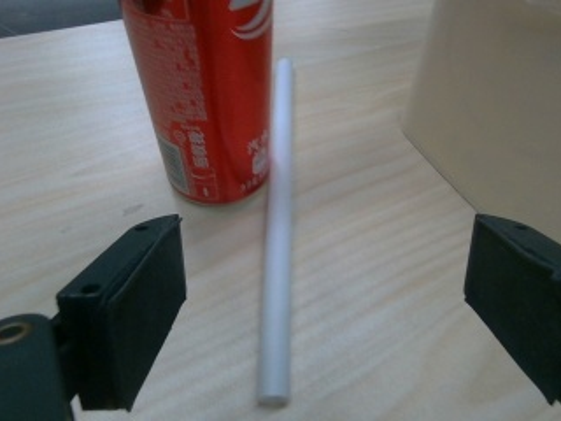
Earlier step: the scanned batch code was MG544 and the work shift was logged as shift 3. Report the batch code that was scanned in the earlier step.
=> The scanned batch code was MG544.
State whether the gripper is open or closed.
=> The gripper is open.
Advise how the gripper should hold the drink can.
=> Gently, keeping it upright
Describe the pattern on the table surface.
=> Light wood grain
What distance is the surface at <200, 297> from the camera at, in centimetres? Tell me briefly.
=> 17.4 centimetres or so.
